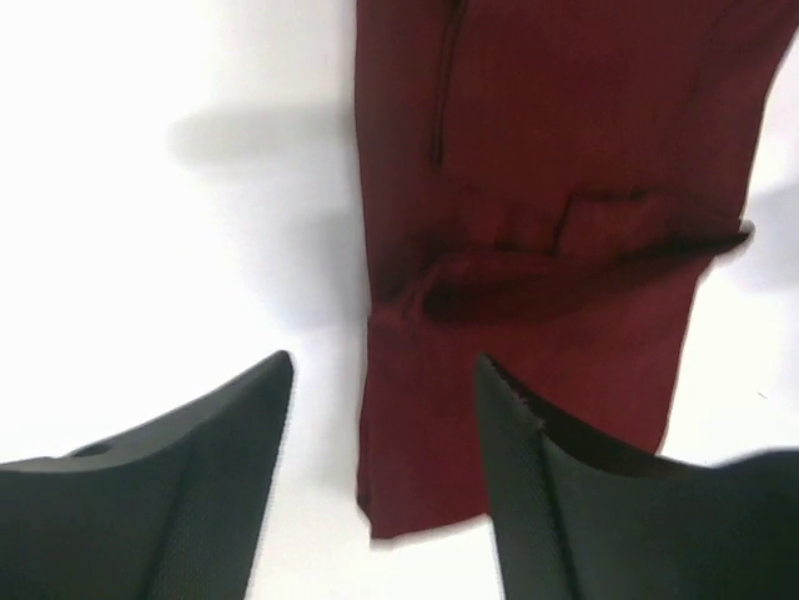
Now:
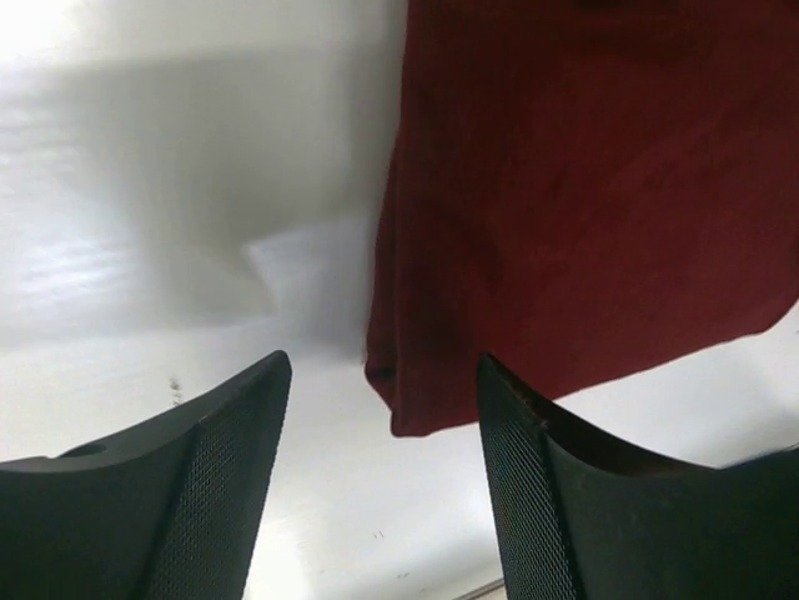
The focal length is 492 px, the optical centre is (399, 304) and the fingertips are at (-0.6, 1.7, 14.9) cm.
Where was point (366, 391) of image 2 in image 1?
[357, 519]
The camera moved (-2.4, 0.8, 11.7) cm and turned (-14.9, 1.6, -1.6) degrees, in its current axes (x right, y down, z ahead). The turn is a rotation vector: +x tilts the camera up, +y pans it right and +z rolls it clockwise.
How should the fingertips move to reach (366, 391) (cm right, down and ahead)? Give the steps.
Match in image 1: (357, 519)
Lens distortion: too large to triangulate
Depth by eye: about 19.7 cm
Right of the camera = (x - centre x) * depth / focal length = (366 - 399) * 19.7 / 492 = -1.3 cm
Down from the camera = (y - centre y) * depth / focal length = (391 - 304) * 19.7 / 492 = 3.5 cm
Offset = (right, down, depth) - fingertips = (-1.3, 3.5, 19.7) - (-0.6, 1.7, 14.9) = (-0.7, 1.8, 4.8) cm
Is that point where the fingertips would close? no
